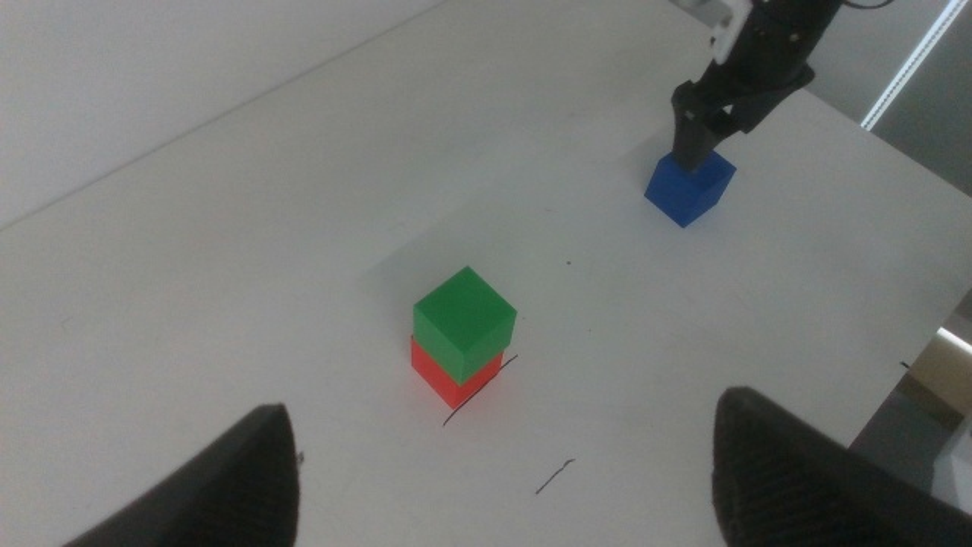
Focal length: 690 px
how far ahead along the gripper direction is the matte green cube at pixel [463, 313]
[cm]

30.8 centimetres.

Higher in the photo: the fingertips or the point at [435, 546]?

The fingertips.

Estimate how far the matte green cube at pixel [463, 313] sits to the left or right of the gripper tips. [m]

Left by 0.018 metres.

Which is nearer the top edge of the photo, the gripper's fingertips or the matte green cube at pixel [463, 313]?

The matte green cube at pixel [463, 313].

